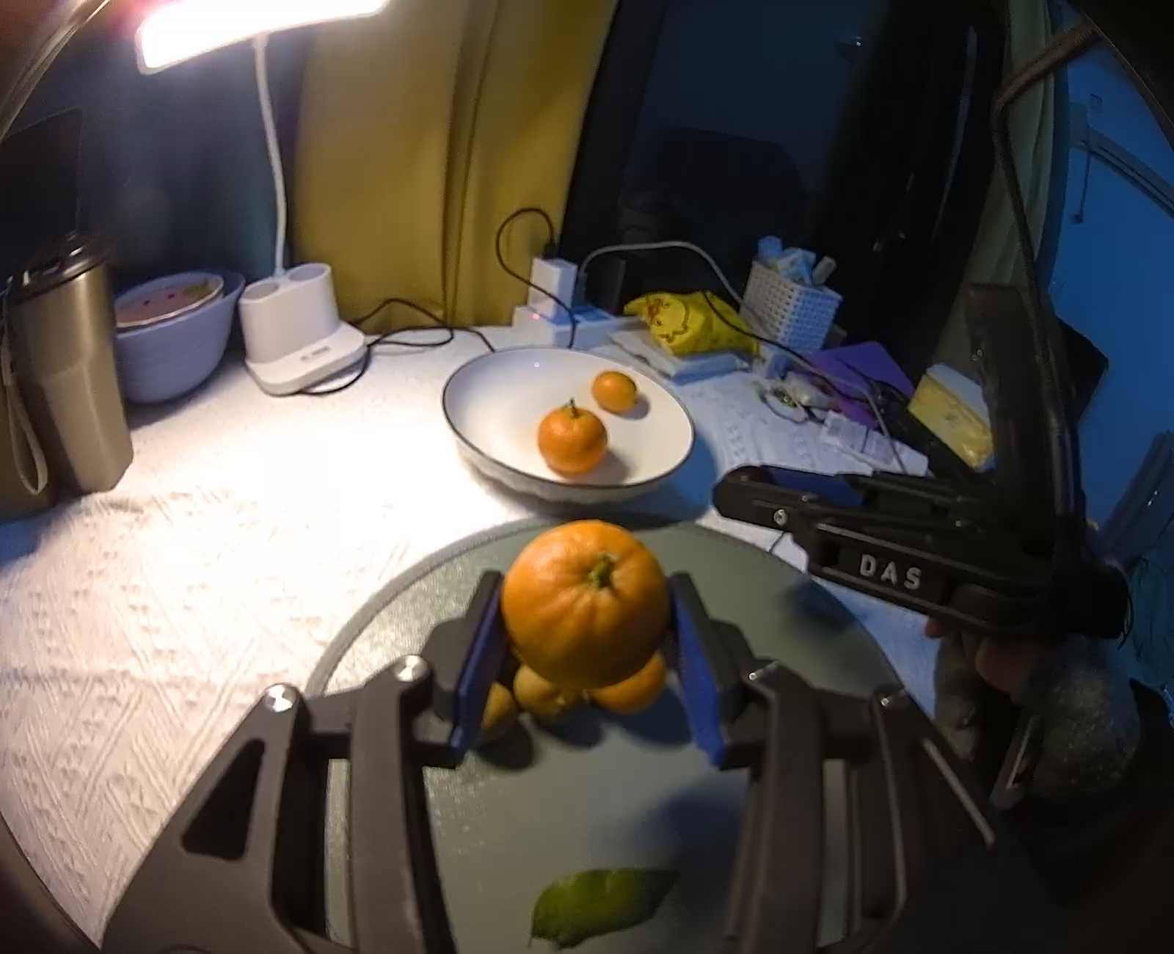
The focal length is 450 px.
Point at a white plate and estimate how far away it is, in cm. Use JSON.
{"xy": [499, 398], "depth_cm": 33.4}
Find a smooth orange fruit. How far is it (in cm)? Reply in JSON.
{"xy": [572, 439], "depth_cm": 26.8}
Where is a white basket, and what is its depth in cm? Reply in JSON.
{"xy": [789, 312], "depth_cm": 47.9}
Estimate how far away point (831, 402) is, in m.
0.438
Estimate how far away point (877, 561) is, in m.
0.107
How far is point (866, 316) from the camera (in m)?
0.927
